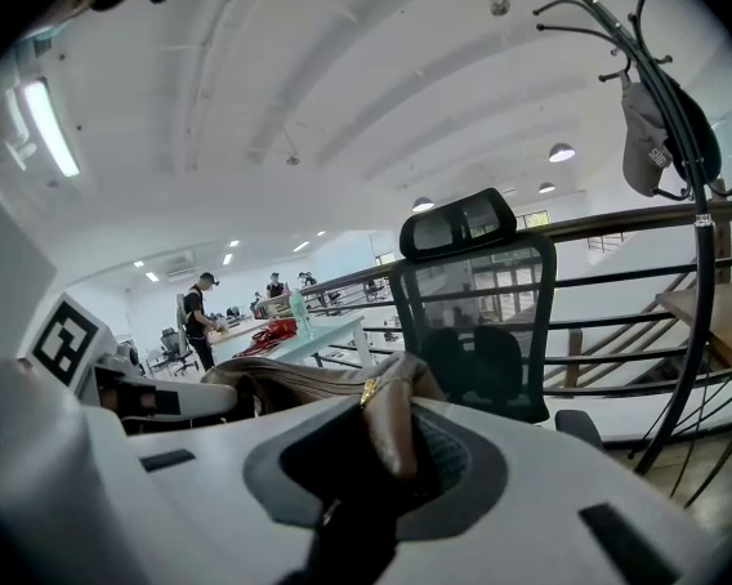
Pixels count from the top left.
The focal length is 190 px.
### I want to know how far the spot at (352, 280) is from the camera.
51.6 in

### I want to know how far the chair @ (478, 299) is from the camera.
19.8 in

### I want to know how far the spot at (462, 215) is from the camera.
21.0 in

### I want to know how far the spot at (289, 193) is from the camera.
145.0 in

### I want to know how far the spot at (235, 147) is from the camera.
94.5 in

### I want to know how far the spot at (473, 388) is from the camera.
19.8 in

